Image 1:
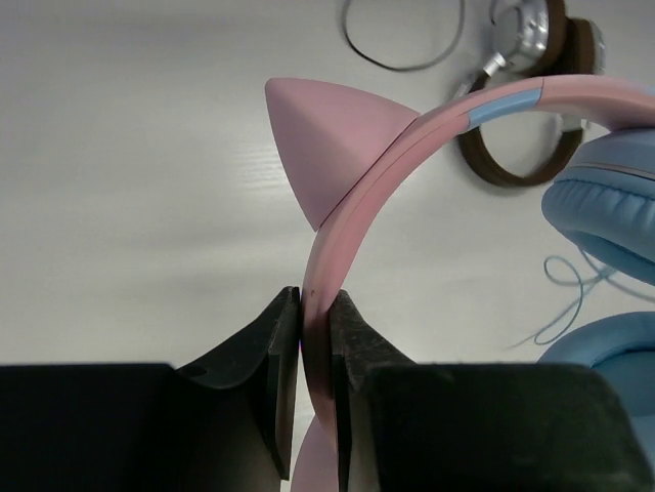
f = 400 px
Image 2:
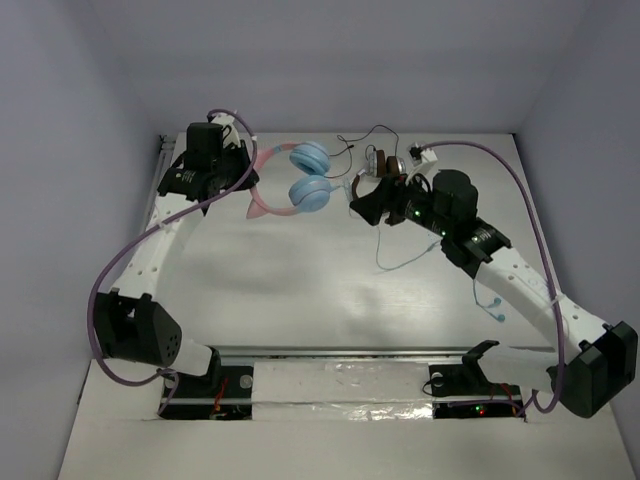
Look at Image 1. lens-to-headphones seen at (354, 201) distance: 11.4 cm
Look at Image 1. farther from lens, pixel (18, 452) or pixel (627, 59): pixel (627, 59)
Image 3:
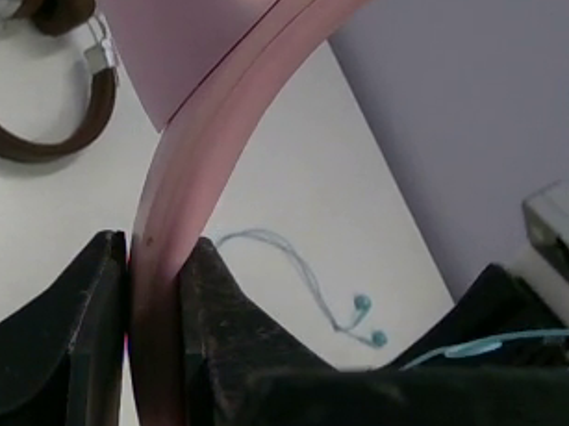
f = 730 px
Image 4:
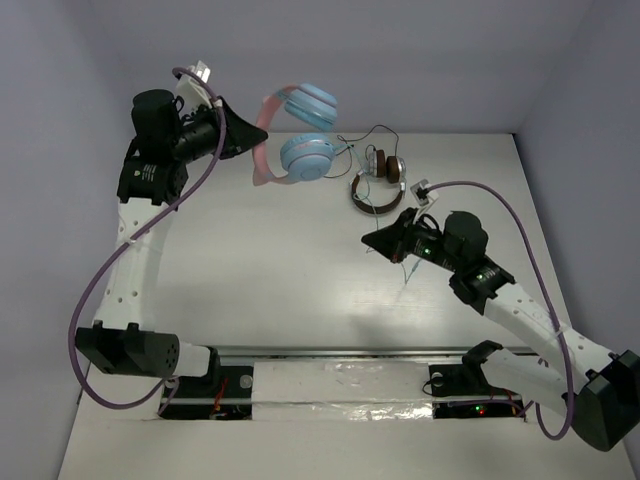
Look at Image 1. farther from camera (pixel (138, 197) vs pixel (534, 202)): pixel (534, 202)
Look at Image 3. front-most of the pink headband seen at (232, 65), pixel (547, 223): the pink headband seen at (232, 65)
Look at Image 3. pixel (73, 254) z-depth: 58.6 cm
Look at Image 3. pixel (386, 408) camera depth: 3.4 cm
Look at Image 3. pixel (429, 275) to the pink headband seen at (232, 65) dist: 87.1 cm
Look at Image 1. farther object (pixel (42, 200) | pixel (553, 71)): pixel (553, 71)
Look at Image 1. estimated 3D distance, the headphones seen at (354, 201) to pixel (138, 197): 28.9 cm
